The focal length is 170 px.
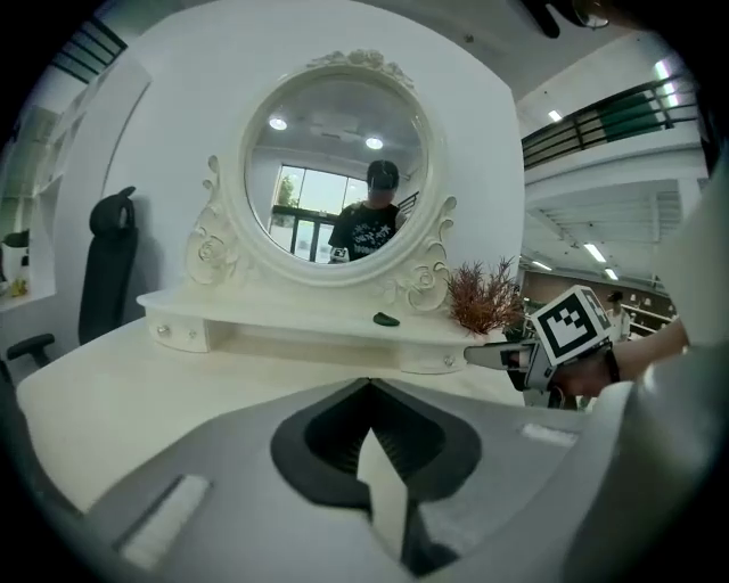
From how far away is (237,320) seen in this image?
0.783ft

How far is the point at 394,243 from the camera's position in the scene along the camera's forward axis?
370 millimetres

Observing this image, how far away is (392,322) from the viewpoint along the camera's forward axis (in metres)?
0.329

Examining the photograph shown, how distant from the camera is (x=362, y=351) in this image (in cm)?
37.1

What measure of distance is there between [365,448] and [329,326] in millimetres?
183

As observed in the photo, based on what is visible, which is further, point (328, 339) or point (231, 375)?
point (328, 339)

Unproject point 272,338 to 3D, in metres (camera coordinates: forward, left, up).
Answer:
(0.345, 0.204, -0.104)

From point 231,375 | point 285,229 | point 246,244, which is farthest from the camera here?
point 285,229

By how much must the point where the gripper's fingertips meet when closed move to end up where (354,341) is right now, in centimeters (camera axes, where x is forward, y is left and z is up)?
(26.1, 3.2, -5.7)

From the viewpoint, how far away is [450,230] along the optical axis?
40.2 centimetres

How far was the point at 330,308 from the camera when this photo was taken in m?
0.376

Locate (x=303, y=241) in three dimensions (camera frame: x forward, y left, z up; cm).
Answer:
(37.6, 14.3, 11.5)

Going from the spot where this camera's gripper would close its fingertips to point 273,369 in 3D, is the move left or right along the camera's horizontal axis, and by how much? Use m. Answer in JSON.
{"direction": "left", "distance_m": 0.165}

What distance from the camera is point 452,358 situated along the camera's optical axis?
1.054ft

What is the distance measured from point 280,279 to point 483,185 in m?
0.645

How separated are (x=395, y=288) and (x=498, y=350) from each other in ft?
0.824

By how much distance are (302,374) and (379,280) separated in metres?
0.250

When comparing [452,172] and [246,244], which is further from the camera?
[452,172]

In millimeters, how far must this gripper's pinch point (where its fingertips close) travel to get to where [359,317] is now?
247

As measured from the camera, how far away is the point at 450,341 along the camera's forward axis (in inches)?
11.69

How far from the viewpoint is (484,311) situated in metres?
0.361

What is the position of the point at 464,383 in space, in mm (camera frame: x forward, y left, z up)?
(300, -202, -189)

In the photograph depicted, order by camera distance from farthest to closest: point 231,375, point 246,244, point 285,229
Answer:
point 285,229, point 246,244, point 231,375

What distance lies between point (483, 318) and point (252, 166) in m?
0.652

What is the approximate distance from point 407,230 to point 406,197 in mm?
97

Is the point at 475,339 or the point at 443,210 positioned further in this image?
the point at 443,210

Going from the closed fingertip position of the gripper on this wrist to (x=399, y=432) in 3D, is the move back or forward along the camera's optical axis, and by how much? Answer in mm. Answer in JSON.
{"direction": "back", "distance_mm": 37}
